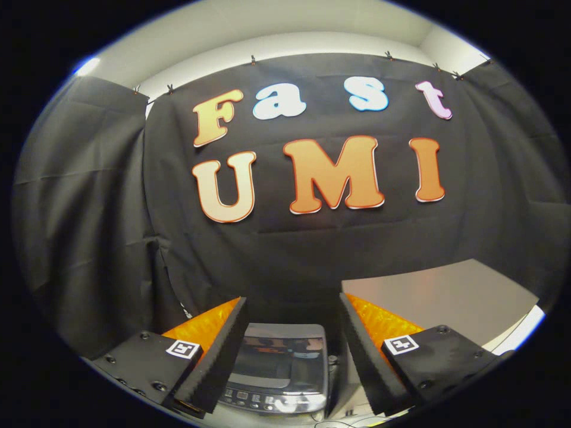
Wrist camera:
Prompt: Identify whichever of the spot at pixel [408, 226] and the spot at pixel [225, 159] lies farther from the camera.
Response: The spot at pixel [225, 159].

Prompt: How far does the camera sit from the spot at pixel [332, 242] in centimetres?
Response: 70.1 cm.

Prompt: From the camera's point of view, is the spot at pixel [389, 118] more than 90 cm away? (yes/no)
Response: No.

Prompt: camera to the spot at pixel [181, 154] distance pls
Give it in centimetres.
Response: 80.4 cm.

